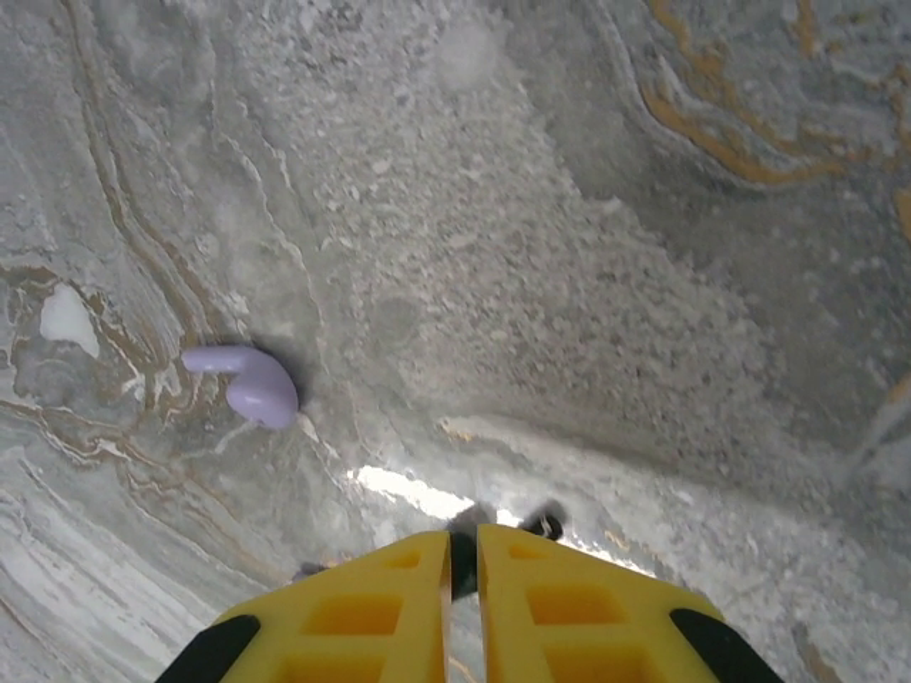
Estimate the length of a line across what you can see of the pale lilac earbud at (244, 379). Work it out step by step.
Real size: about 1.3 cm
Edge pixels: (226, 400), (266, 354)
Size in the image = sqrt((266 - 226)^2 + (400 - 354)^2) = 61 px
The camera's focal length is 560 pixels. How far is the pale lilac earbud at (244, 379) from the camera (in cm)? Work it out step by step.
Depth = focal length * real size / size in the image = 560 * 1.3 / 61 = 11.9 cm
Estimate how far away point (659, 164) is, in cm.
9.9
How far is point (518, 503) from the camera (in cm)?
12.0
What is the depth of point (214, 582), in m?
0.154
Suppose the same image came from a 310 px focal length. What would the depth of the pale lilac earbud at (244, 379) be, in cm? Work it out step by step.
Depth = focal length * real size / size in the image = 310 * 1.3 / 61 = 6.6 cm
